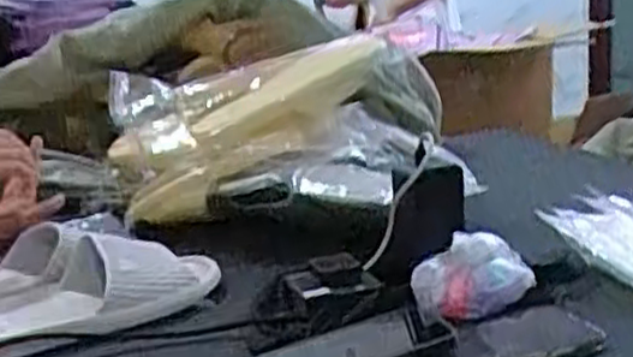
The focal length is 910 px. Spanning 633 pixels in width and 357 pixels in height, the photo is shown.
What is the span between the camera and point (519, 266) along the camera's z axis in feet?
2.73

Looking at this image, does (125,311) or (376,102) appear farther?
(376,102)

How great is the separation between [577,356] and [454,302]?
0.12 meters

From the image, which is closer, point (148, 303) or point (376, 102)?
point (148, 303)

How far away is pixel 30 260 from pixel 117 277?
0.439ft

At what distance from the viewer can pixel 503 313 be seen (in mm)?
821

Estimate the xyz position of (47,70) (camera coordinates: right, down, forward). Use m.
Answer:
(-0.413, -0.166, 1.380)

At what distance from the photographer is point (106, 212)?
126.0 cm

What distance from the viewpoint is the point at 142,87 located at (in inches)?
50.03

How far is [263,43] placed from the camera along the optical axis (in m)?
1.60

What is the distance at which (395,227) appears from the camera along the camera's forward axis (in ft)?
2.81

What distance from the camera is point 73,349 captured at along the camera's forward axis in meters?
0.81

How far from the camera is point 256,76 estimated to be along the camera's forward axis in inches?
44.95

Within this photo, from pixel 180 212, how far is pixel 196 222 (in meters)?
0.02

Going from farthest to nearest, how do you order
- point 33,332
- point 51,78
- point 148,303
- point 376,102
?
1. point 51,78
2. point 376,102
3. point 148,303
4. point 33,332

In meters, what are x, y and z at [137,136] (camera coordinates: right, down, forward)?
(-0.236, -0.055, 1.186)

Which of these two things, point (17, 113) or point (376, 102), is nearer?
point (376, 102)

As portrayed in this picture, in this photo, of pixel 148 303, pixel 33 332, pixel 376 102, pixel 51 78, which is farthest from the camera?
pixel 51 78

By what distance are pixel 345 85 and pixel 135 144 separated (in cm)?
29.4

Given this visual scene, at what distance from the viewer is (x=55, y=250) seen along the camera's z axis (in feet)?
3.10

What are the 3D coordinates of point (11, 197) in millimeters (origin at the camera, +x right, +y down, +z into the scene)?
(-385, 24, 1133)

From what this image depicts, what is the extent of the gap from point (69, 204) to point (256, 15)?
17.76 inches

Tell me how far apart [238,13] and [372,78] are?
14.91 inches
